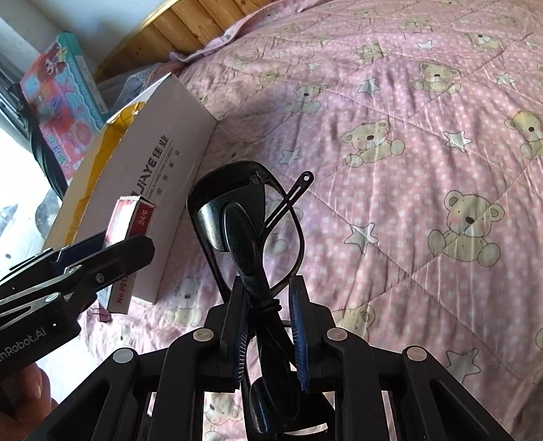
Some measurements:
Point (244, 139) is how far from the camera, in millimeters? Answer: 346 millimeters
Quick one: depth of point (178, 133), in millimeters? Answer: 341 millimeters
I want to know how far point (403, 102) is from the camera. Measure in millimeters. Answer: 238 millimeters
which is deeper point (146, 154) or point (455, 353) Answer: point (146, 154)
